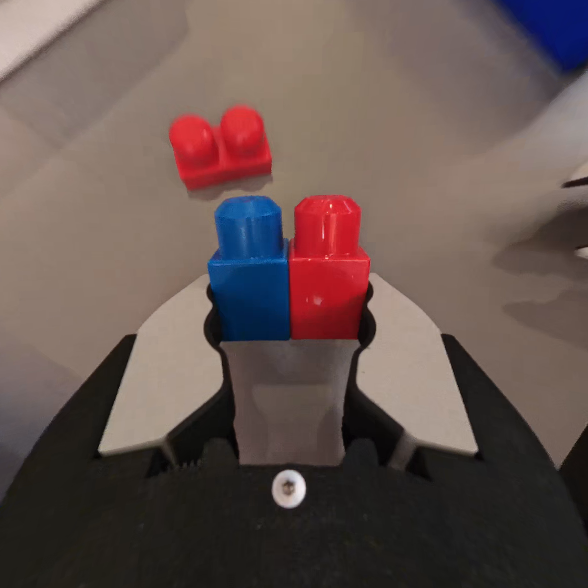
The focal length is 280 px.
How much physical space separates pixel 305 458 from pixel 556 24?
380 mm

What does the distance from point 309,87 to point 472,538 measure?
10.50 inches

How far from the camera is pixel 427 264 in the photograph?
210 millimetres

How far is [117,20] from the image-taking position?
0.698ft

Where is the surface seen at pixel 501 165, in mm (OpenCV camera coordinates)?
(167, -103, 224)

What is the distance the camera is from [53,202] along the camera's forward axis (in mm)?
195

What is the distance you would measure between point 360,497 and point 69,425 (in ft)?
0.211

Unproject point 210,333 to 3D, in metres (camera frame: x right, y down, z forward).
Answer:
(-0.028, 0.014, 0.095)

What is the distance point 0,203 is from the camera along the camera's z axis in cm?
19.2

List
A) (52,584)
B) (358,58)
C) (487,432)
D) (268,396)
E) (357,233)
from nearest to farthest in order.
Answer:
(52,584) → (487,432) → (357,233) → (268,396) → (358,58)

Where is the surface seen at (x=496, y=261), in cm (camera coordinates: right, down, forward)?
(15.7, -2.5, 21.5)

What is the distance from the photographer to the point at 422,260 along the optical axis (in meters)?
0.211

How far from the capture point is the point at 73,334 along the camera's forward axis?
0.609 ft

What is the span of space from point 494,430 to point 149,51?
0.997 feet

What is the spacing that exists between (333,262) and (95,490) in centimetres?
8.9

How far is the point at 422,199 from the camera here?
0.216 meters

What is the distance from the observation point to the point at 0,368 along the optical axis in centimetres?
18.0

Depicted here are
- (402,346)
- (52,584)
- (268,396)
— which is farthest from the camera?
(268,396)

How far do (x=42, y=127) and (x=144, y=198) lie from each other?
88mm

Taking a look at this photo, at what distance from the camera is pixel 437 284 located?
0.687 ft

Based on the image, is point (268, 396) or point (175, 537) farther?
point (268, 396)

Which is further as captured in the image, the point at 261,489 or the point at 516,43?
the point at 516,43

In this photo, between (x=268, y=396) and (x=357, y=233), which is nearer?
(x=357, y=233)
